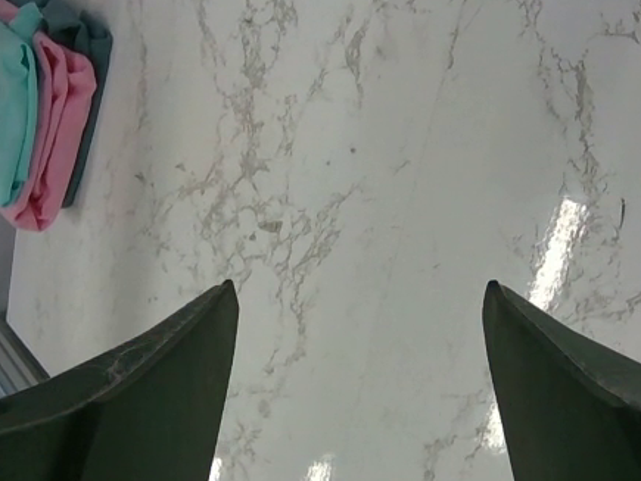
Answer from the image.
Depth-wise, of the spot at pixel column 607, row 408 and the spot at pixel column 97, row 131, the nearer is the spot at pixel column 607, row 408.
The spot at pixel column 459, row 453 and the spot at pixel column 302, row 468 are 0.131 m apart.
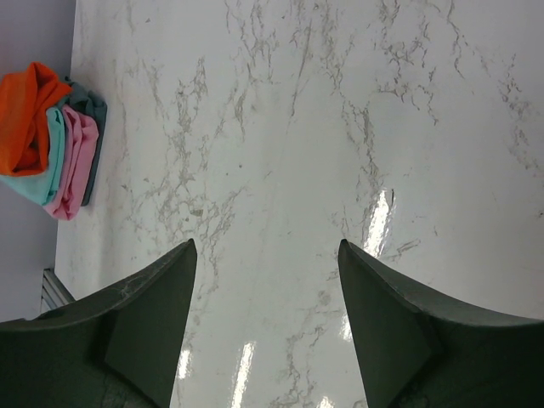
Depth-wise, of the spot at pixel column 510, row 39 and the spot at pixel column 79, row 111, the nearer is the spot at pixel column 510, row 39.
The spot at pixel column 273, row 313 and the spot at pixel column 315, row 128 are 0.184 m apart.
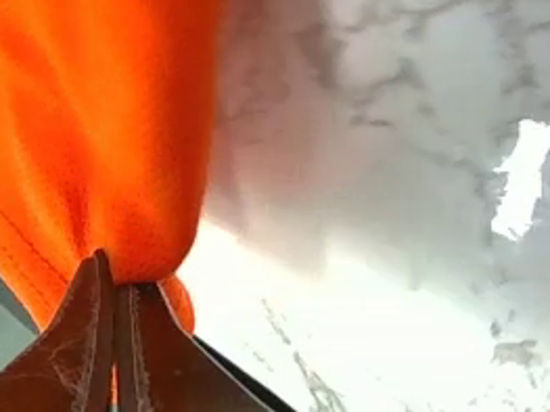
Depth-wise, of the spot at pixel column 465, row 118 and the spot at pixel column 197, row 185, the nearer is the spot at pixel column 465, row 118.
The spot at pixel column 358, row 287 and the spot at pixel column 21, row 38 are 0.080 m apart.
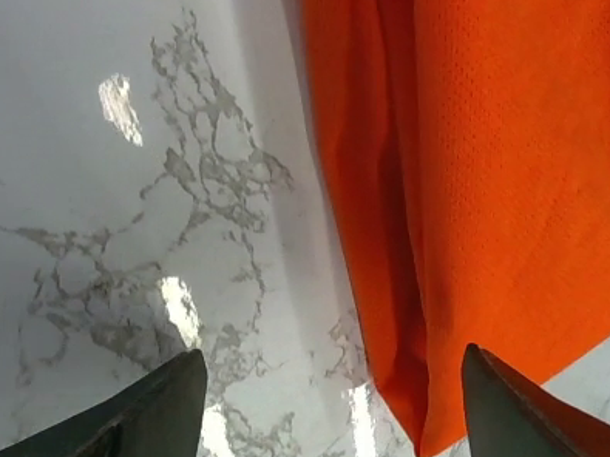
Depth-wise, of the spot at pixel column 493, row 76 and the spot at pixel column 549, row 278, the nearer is the spot at pixel column 493, row 76.
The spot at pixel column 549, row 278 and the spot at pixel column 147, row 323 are 0.108 m apart.
